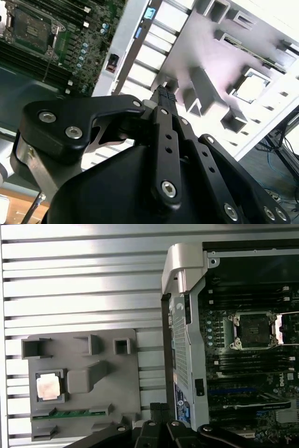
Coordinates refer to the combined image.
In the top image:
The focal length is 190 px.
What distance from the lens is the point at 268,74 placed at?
358 mm

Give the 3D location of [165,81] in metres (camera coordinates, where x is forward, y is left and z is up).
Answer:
(0.335, -0.031, 0.053)

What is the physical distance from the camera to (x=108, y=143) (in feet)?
0.348

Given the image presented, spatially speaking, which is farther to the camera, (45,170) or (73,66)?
(73,66)

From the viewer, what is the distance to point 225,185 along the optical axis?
0.253ft

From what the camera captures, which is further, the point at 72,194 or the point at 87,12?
the point at 87,12

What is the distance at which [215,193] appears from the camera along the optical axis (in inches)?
2.74

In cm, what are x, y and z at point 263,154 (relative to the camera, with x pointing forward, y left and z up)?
(158.9, -99.1, -38.2)

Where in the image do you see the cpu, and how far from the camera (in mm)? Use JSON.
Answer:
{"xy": [252, 86], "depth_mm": 356}

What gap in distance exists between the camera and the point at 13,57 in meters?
0.342

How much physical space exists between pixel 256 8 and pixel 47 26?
1.154 feet

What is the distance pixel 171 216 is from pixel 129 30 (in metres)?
0.160

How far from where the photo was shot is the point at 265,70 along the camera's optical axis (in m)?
0.354

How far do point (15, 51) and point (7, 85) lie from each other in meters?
0.066

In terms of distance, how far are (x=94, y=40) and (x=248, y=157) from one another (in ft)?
5.558

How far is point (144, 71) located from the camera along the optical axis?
0.372 m

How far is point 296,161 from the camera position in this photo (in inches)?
46.42
